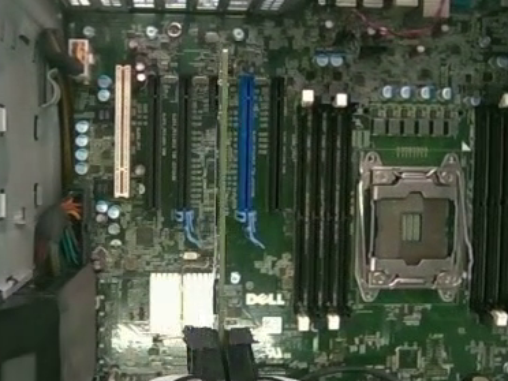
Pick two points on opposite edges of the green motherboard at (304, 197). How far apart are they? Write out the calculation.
Physical span: about 24.9 cm
Opposite edges: (304, 10), (304, 373)
Span in pixels = 373 - 10 = 363 px
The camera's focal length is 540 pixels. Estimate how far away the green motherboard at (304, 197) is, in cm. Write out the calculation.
Distance from the camera = focal length * physical span / span in pixels = 540 * 24.9 / 363 = 37.0 cm
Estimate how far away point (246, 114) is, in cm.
35.5
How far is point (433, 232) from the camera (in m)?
0.369
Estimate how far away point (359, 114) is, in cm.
36.8
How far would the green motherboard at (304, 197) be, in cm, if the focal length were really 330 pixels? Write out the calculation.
Distance from the camera = focal length * physical span / span in pixels = 330 * 24.9 / 363 = 22.6 cm
